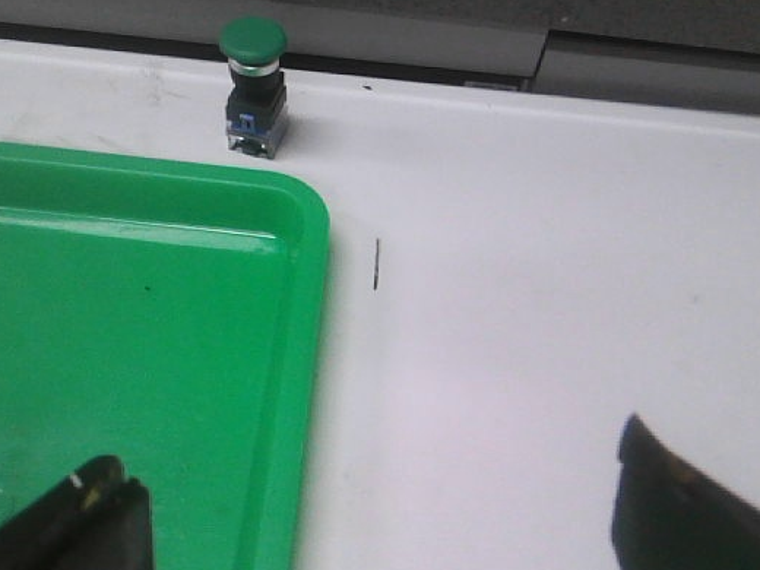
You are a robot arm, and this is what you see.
**Question:** Hand placement for shoving the green button seen at (252,38) toward the gripper: right or left side of it, from the camera's view?
**Answer:** left

**Question:** From the wrist camera's view, if the gripper slides left, is it moving toward or away from the green button seen at (252,38)?
**Answer:** toward

